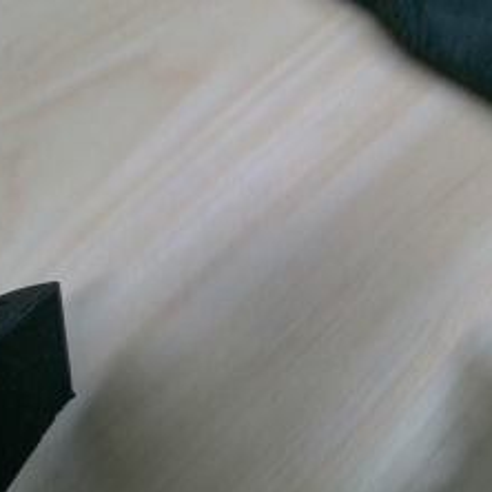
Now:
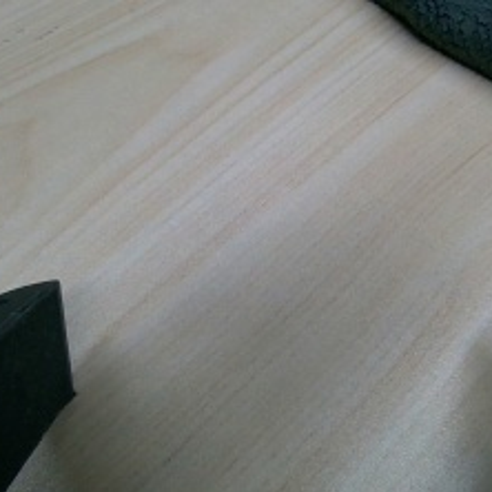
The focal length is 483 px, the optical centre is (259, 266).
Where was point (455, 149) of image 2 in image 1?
[445, 177]
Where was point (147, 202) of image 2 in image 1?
[135, 237]
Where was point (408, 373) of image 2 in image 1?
[389, 414]
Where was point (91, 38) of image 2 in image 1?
[80, 59]
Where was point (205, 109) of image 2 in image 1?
[193, 136]
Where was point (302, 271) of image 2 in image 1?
[287, 309]
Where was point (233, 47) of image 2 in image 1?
[223, 67]
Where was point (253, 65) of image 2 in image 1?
[243, 86]
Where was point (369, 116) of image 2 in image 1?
[358, 142]
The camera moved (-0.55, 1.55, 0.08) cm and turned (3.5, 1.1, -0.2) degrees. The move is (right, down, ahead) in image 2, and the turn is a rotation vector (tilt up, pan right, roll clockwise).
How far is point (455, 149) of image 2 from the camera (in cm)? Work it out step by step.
In image 1: (445, 177)
Lens distortion: small
Corrected for the turn = (445, 177) rotated by (-3.5, -1.1, 0.2) degrees = (433, 208)
Parallax in y = 208 - 149 = 59 px
Pixels from centre = 208 - 266 = -58 px
Depth = (focal length · move down - pixels from centre · move ahead) / parallax = (483 · 1.55 - (-58) · 0.08) / 59 = (748.65 - (-4.64)) / 59 = 753.29 / 59 = 12.8 cm
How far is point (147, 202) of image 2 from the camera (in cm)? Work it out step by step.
In image 1: (135, 237)
Lens distortion: small
Corrected for the turn = (135, 237) rotated by (-3.5, -1.1, 0.2) degrees = (125, 266)
Parallax in y = 266 - 202 = 64 px
Pixels from centre = 266 - 266 = 0 px
Depth = (focal length · move down - pixels from centre · move ahead) / parallax = (483 · 1.55 - 0 · 0.08) / 64 = (748.65 - 0) / 64 = 748.65 / 64 = 11.7 cm
